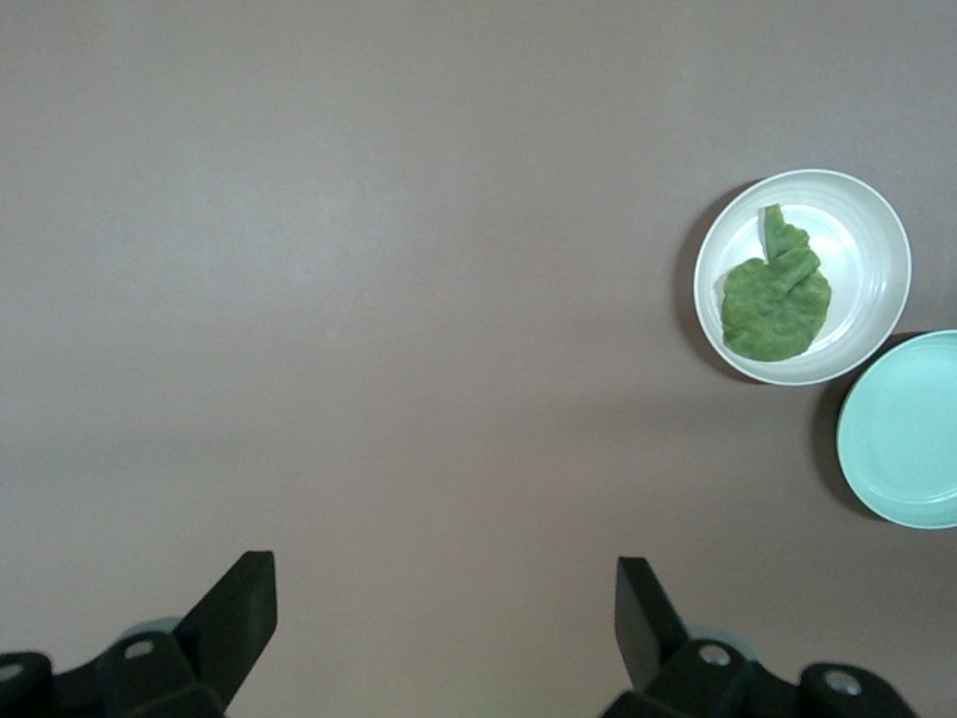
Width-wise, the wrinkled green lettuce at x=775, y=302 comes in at 0.099 metres.
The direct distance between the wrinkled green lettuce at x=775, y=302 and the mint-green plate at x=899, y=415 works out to 0.176 metres.
